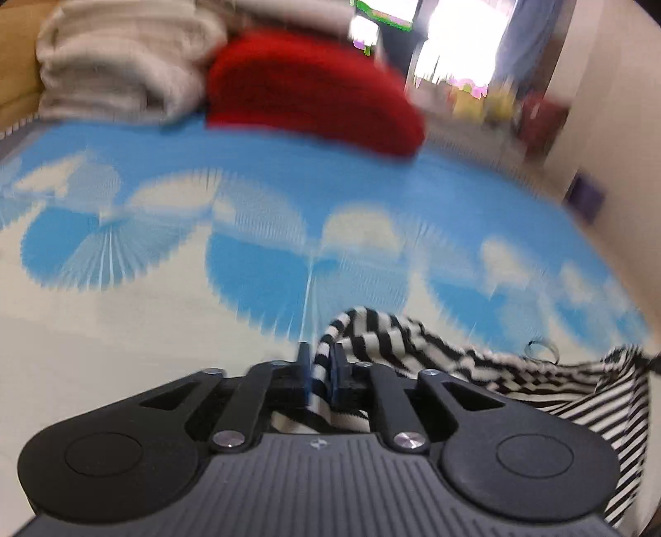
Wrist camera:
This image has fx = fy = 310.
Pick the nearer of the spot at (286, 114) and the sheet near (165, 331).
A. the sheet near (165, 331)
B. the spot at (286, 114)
A
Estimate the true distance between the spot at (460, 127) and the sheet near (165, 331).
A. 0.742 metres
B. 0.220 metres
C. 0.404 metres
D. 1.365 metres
D
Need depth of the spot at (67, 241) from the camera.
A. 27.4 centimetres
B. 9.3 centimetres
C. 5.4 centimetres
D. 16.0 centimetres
A
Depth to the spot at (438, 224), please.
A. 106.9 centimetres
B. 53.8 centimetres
B
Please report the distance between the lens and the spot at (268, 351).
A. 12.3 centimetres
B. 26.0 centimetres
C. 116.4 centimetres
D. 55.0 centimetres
B
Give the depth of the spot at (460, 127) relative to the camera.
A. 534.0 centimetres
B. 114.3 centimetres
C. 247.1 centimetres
B
